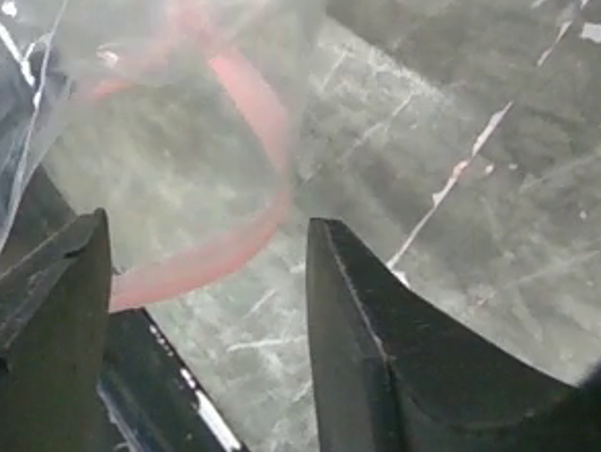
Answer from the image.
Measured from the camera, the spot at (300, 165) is 38 cm away.
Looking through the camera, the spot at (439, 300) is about 35 cm away.
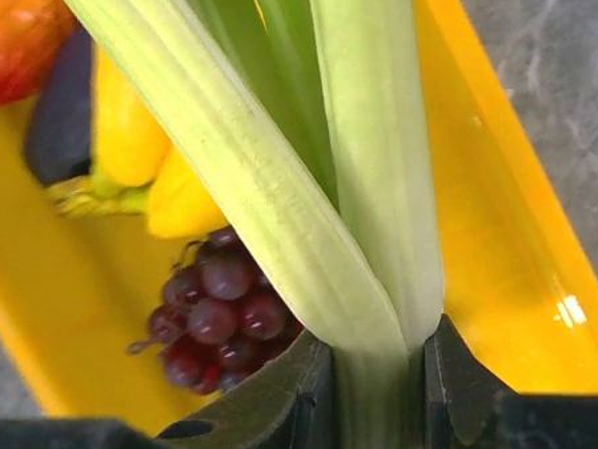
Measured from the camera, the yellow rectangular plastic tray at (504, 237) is 27 cm away.
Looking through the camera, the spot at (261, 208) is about 11 cm away.
